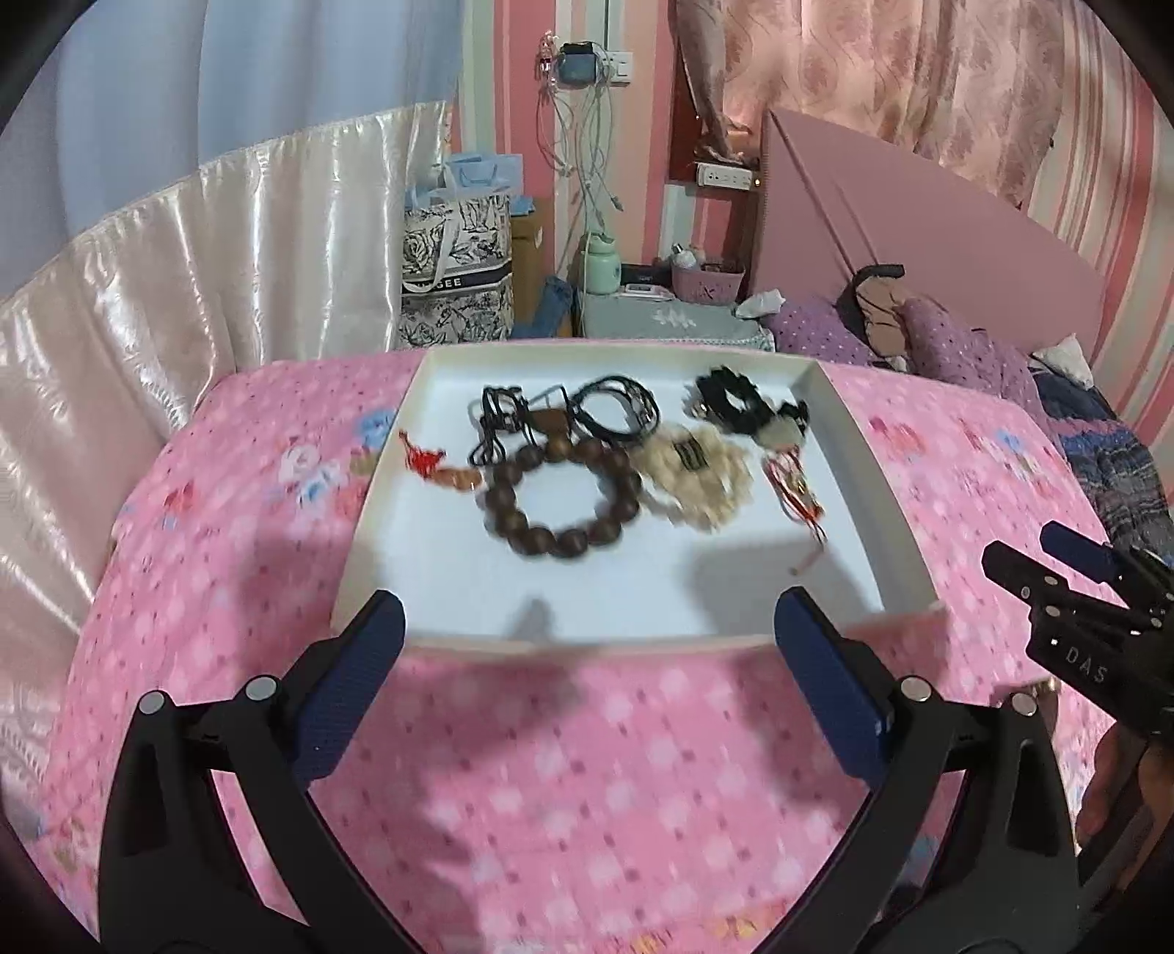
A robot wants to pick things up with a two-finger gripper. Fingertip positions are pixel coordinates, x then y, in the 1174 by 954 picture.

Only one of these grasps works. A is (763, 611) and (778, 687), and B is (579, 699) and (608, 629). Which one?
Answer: B

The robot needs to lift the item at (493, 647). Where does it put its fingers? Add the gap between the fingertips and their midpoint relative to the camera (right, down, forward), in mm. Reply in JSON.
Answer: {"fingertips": [[592, 638], [593, 688]], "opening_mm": 26, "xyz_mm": [3, 95, 209]}

